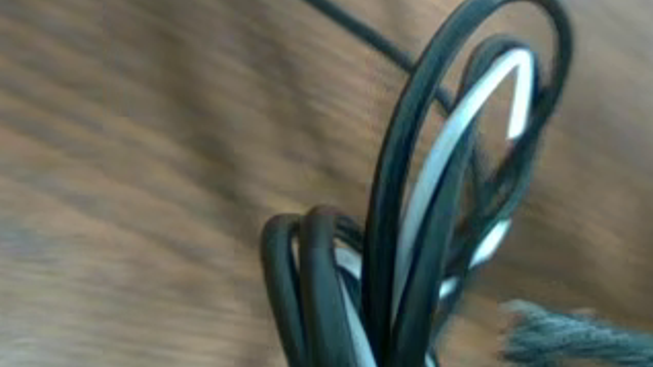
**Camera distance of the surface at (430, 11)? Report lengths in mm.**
304 mm

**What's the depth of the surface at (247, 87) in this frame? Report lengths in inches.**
10.1 in

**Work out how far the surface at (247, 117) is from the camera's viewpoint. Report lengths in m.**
0.256 m

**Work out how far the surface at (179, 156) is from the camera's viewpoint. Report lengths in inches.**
9.5 in

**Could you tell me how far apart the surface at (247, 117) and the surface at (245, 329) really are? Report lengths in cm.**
7.9 cm

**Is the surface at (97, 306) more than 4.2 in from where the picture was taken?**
yes

